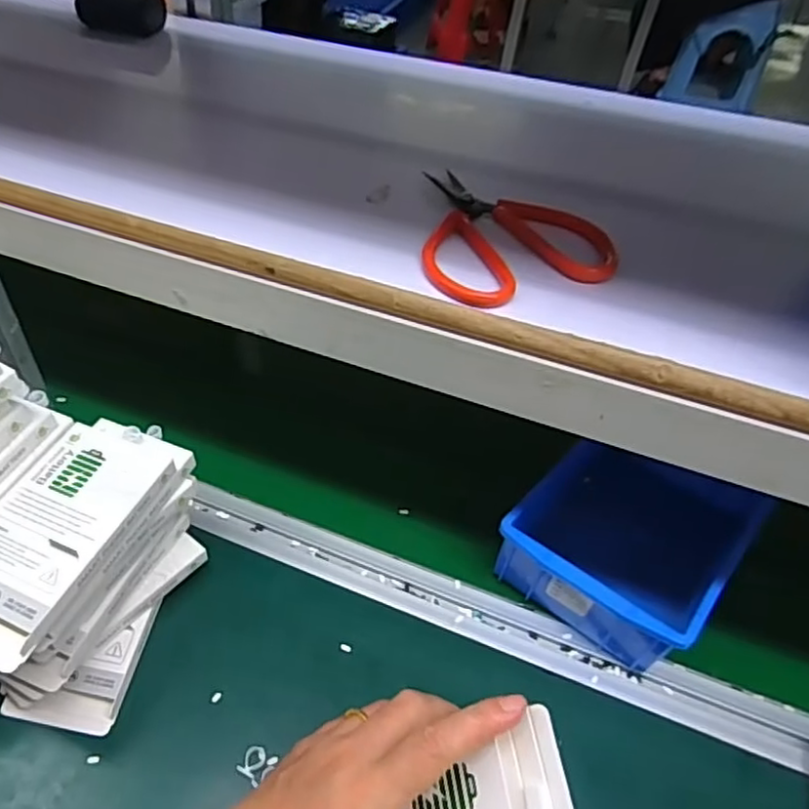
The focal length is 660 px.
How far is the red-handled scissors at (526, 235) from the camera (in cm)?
36.3
